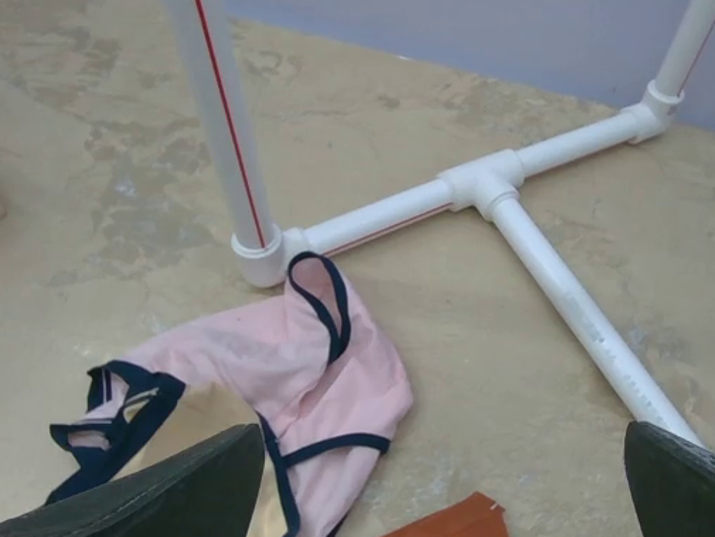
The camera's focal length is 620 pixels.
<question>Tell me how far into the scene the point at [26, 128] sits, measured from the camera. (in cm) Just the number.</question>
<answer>56.4</answer>
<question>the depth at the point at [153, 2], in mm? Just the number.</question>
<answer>670</answer>
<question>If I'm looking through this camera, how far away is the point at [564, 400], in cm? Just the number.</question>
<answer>40.2</answer>
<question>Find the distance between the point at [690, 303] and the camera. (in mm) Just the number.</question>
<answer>443</answer>
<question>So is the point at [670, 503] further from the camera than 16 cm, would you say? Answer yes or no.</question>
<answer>no</answer>
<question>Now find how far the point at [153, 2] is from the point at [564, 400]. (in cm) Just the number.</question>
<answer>56.8</answer>
